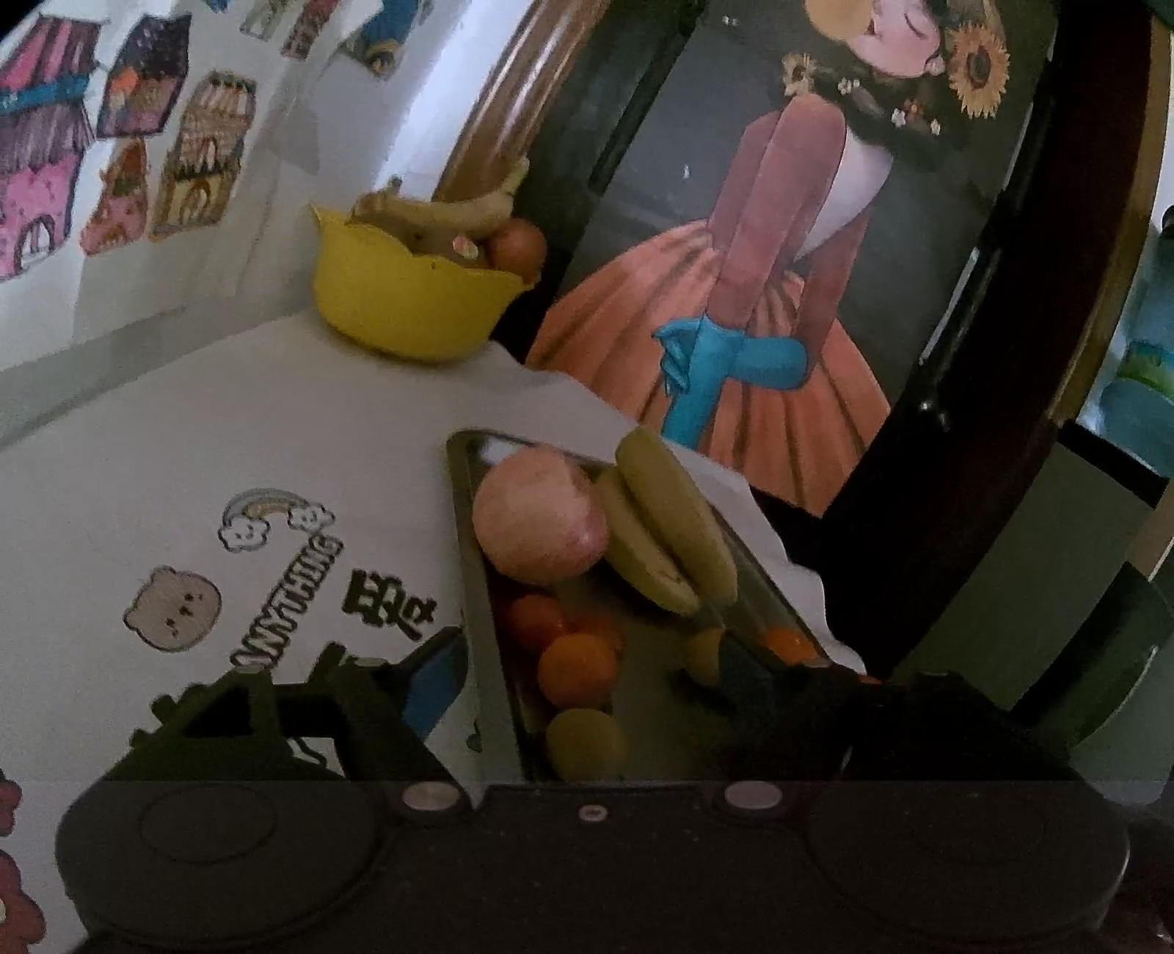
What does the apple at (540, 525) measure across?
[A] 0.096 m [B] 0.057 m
B
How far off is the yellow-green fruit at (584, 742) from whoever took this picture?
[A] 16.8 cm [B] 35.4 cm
A
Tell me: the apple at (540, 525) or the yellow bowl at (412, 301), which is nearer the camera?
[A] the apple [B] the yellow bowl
A
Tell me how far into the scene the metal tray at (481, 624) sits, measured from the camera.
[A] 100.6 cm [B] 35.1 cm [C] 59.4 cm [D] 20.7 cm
D
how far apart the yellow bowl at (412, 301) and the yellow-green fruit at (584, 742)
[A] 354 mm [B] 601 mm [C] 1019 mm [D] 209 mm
A
